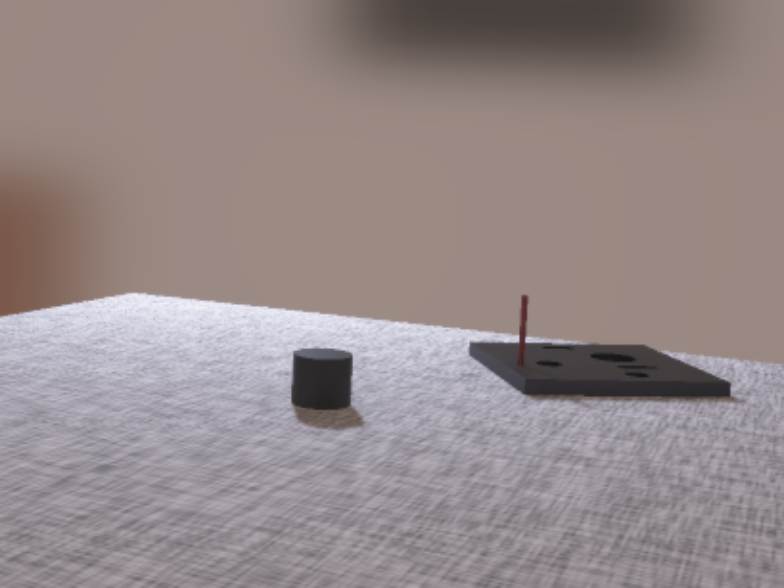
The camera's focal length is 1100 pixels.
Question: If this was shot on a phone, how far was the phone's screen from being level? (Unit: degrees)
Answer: 83

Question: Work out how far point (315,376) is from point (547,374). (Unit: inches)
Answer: 9.5

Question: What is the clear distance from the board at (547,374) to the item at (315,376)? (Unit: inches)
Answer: 6.6

